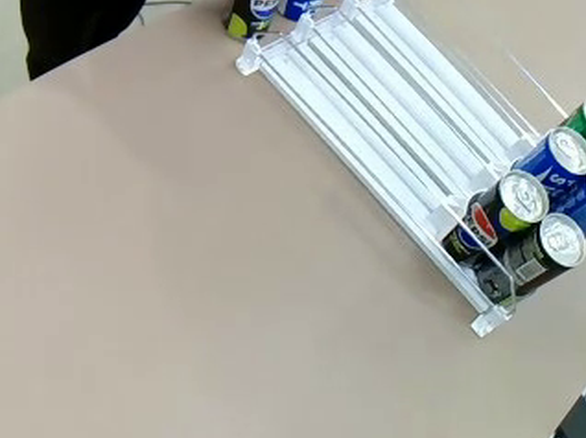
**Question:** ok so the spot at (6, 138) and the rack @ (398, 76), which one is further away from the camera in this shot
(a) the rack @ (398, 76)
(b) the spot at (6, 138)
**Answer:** a

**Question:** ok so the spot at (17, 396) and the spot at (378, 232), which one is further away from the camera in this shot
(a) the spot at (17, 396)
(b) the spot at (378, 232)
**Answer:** b

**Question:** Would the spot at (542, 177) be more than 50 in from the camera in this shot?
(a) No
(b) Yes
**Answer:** a

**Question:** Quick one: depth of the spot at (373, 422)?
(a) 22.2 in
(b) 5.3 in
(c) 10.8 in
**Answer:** a

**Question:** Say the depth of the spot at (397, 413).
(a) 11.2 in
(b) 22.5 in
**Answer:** b

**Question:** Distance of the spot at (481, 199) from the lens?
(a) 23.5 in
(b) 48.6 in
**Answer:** a

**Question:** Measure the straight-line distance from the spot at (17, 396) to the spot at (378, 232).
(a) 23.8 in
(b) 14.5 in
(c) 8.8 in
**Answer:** b

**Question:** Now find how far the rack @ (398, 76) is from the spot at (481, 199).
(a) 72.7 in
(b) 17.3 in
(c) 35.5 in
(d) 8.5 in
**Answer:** d

